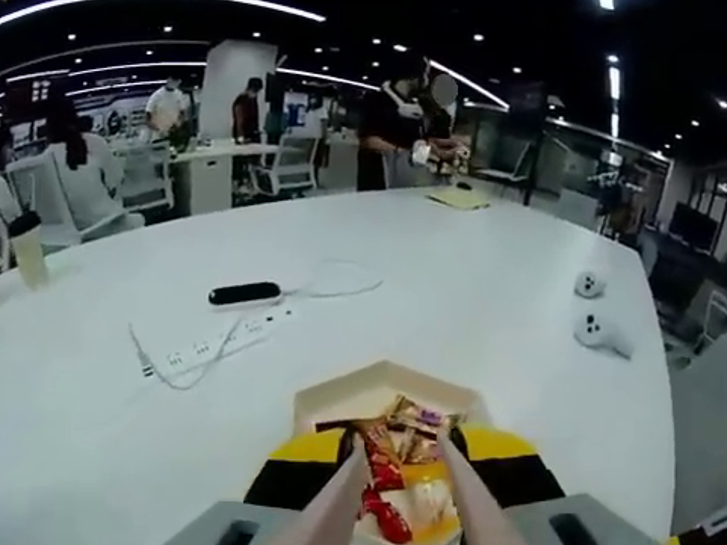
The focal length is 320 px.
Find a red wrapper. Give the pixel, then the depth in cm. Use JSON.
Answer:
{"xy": [386, 511], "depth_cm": 19.9}

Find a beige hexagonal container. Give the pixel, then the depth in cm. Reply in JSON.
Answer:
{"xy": [358, 396], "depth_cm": 32.8}

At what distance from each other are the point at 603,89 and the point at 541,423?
5.33 meters

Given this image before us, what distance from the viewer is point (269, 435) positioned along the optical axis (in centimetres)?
27.6

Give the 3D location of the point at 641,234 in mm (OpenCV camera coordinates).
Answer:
(2766, -409, 2295)

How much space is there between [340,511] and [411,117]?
159.7 cm

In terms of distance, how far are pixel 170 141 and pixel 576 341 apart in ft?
10.36

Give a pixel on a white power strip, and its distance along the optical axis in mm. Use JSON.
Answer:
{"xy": [207, 351], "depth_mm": 370}

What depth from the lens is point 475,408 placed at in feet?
0.98

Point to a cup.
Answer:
[26,249]

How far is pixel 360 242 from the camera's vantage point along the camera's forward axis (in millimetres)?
778

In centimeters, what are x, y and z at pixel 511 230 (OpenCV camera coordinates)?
(54.2, -16.0, 108.3)

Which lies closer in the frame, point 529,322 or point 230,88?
point 529,322

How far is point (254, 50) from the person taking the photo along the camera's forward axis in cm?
431.8

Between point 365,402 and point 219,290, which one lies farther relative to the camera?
point 219,290

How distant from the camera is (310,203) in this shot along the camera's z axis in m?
1.07

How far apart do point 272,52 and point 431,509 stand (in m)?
6.19

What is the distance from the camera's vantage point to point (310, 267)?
619 mm

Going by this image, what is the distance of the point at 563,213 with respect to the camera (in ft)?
13.53

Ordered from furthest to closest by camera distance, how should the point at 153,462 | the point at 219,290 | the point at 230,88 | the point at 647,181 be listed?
the point at 230,88 → the point at 647,181 → the point at 219,290 → the point at 153,462

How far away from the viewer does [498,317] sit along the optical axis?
0.52 m
